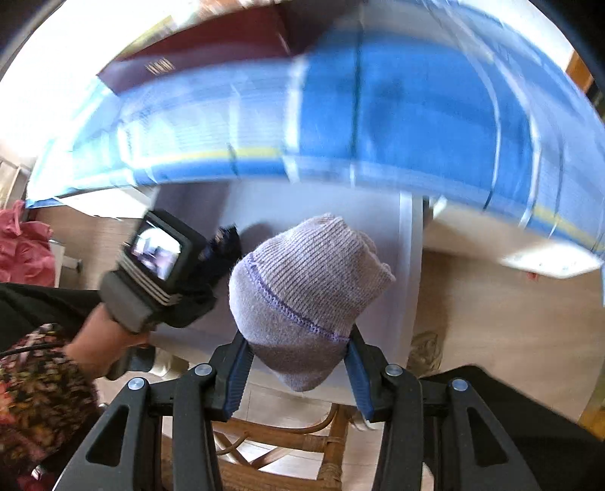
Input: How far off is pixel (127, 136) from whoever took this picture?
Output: 14.2 cm, roughly.
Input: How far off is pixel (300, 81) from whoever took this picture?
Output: 10.1 cm, roughly.
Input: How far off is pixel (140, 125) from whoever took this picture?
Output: 13.4 cm, roughly.
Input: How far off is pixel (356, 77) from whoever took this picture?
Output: 9.3 cm, roughly.
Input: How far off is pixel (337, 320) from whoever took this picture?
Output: 9.3 cm, roughly.
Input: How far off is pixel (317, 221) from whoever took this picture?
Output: 9.4 cm, roughly.
